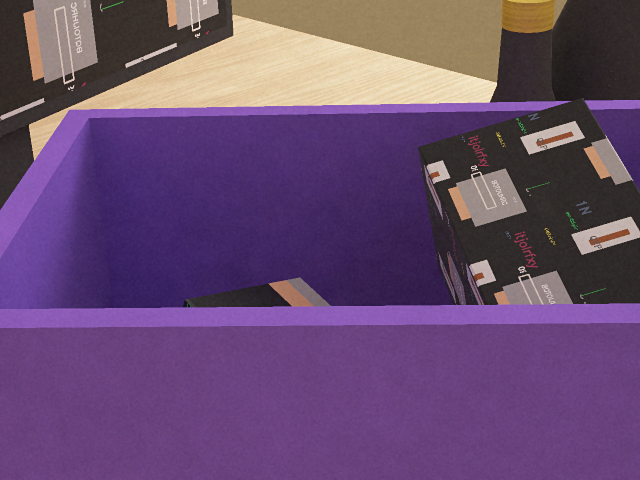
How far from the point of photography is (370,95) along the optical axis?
3.955ft

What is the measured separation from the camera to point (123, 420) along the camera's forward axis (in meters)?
0.367

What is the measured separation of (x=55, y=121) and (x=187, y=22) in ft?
0.943

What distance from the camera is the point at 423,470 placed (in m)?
0.371

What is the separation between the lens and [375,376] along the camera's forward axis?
1.167ft

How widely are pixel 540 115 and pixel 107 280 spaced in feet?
0.751

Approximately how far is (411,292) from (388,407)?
0.652ft

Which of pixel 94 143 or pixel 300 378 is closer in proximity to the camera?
pixel 300 378

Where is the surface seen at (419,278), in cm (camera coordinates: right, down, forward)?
(4.8, 1.9, 55.3)

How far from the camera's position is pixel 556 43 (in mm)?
701

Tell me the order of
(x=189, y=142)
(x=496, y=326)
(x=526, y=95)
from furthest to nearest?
(x=526, y=95) → (x=189, y=142) → (x=496, y=326)

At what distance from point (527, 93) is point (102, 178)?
0.854 ft

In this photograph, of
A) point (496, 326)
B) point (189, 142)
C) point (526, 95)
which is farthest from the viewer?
point (526, 95)

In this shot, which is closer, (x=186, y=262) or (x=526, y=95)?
(x=186, y=262)

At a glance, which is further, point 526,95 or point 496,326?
point 526,95

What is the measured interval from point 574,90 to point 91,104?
0.651 m

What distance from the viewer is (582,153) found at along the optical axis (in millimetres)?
431

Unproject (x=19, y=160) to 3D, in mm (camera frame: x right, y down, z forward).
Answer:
(-216, -57, 819)

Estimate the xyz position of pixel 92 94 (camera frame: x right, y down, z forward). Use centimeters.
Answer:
(-17.1, -10.9, 85.6)

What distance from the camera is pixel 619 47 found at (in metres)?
0.678

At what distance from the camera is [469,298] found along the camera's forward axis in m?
0.431

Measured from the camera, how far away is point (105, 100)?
1218 mm

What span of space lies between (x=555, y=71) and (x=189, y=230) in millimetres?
280
